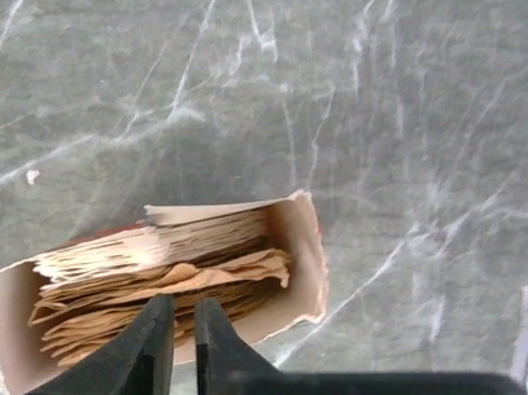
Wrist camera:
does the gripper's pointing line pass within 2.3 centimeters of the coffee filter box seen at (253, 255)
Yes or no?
no

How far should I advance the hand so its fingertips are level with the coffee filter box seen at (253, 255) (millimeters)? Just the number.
55

